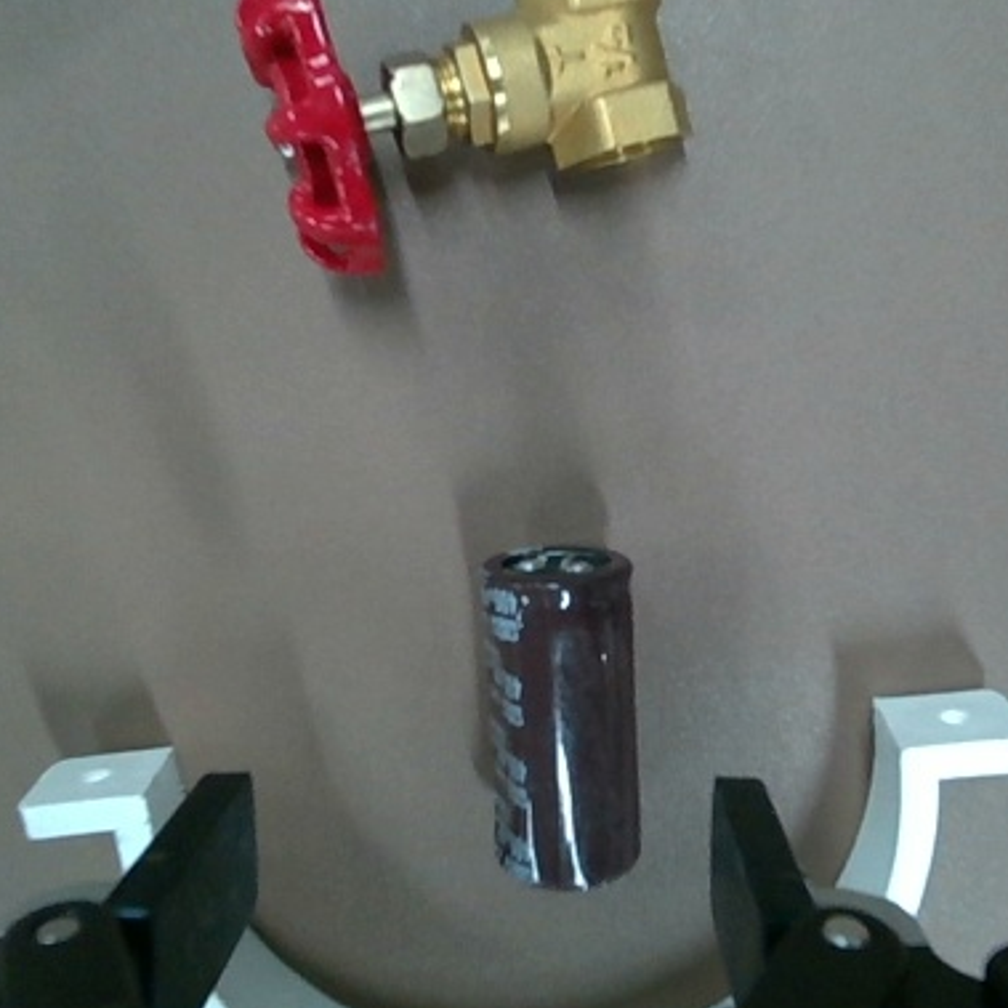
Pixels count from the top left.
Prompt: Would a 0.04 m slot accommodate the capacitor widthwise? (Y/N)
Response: Y

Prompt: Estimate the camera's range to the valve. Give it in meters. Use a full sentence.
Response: The estimated depth of the valve from the camera is 0.175 m.

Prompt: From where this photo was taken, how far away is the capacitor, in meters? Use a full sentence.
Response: As far as I can tell, the capacitor is 0.187 m from the camera.

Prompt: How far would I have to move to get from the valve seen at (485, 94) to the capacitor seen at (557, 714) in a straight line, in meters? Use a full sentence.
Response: Going straight from the valve to the capacitor covers 0.110 m.

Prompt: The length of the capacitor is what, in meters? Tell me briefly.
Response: Physically, the capacitor is about 0.064 m in length.

